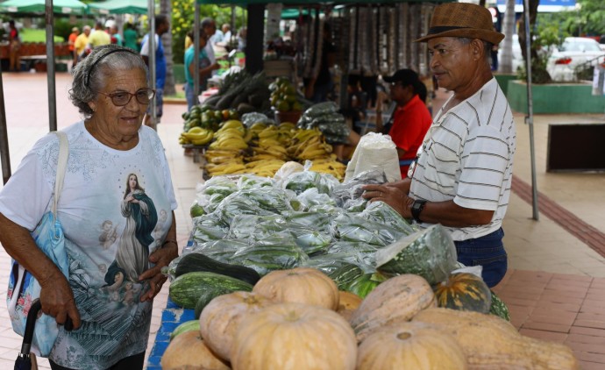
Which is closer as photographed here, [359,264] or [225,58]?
[359,264]

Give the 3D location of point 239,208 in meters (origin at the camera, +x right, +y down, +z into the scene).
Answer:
(-0.34, 0.13, 4.04)

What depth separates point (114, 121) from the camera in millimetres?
3066

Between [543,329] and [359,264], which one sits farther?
[543,329]

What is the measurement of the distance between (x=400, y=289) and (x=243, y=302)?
0.45 m

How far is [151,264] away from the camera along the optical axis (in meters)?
3.34

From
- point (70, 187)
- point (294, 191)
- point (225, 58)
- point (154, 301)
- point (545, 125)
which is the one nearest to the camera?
point (70, 187)

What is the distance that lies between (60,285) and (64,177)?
1.42 feet

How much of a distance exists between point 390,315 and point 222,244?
1479 mm

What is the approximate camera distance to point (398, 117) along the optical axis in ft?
24.1

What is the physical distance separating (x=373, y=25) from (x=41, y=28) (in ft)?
158

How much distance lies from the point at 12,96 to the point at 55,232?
20275 millimetres

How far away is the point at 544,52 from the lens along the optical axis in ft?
70.0

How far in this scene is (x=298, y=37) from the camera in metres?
14.0

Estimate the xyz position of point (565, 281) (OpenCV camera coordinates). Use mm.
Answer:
(2315, 844, 6504)

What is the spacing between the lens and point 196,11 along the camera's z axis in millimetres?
12117

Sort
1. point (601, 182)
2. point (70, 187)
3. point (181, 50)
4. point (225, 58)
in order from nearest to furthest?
1. point (70, 187)
2. point (601, 182)
3. point (225, 58)
4. point (181, 50)

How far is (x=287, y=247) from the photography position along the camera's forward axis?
127 inches

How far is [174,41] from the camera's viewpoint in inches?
1128

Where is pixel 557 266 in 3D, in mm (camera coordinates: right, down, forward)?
(2386, 768, 6934)

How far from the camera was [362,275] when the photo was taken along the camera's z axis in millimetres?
2912

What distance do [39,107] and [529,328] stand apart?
15.9 m

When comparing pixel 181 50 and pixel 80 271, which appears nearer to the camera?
pixel 80 271
